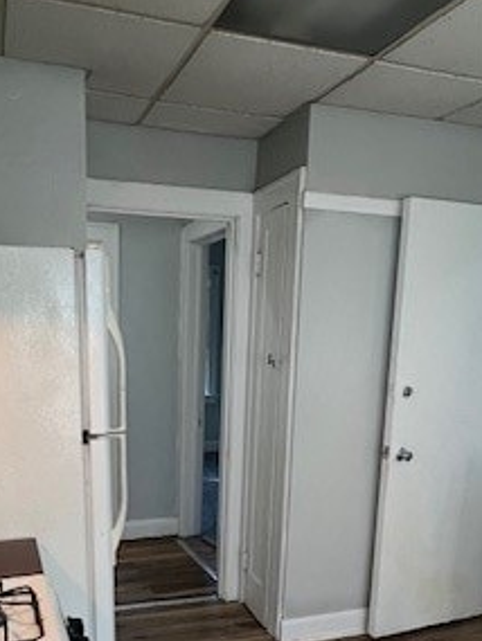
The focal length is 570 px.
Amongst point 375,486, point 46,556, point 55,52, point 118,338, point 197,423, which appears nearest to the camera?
point 46,556

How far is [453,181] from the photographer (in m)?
2.93

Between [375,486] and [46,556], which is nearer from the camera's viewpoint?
[46,556]

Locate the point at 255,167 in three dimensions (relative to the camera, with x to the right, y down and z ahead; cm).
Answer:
(4, -70, 307)

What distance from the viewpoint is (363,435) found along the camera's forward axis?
8.94 ft

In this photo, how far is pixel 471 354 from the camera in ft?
9.35

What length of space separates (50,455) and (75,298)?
445mm

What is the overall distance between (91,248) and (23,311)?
27 centimetres

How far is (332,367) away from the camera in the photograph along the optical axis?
267cm

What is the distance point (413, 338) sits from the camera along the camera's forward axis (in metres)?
2.70

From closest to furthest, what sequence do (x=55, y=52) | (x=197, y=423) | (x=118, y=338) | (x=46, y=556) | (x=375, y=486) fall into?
(x=46, y=556), (x=118, y=338), (x=55, y=52), (x=375, y=486), (x=197, y=423)

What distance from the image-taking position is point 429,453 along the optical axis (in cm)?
274

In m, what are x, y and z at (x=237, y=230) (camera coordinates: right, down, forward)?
(-0.04, -0.40, 3.03)

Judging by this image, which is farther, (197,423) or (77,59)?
(197,423)

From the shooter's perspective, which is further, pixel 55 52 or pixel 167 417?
pixel 167 417

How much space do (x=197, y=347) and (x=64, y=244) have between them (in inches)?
72.9

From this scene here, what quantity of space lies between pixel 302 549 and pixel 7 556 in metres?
1.62

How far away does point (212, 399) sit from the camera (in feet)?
19.7

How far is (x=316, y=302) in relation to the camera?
2.64 meters

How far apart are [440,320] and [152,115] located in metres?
1.56

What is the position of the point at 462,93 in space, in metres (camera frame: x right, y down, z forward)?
(0.82, -0.82, 2.57)

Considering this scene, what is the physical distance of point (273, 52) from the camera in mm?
2169

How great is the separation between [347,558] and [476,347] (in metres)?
1.16
